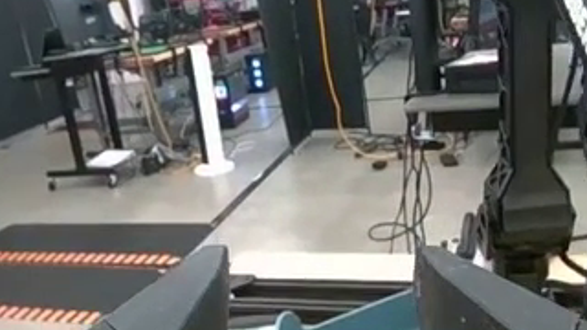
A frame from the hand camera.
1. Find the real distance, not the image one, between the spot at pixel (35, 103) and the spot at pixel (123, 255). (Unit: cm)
Best guess: 315.9 cm.
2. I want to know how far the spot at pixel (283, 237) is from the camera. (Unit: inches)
It's about 118.5 in away.
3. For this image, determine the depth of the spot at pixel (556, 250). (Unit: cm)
Estimated at 59.7 cm.
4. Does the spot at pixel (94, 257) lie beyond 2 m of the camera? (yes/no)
Yes.
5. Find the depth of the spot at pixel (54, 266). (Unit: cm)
About 304.5 cm from the camera.
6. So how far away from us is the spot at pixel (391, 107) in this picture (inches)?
Roughly 190.2 in from the viewpoint.
